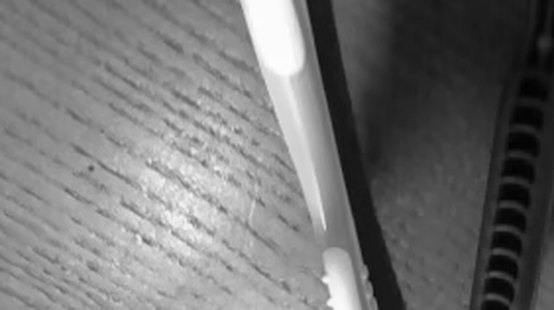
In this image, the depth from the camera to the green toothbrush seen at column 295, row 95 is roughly 102 millimetres.
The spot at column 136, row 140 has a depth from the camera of 120 millimetres.
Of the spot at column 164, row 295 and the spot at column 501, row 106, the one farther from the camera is the spot at column 164, row 295.
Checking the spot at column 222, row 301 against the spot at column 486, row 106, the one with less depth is the spot at column 486, row 106.
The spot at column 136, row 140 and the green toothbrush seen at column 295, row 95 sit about 34 millimetres from each other.
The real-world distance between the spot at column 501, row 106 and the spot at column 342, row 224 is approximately 33 millimetres.
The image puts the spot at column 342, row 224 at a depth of 108 millimetres.
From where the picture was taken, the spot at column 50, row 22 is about 117 millimetres away.
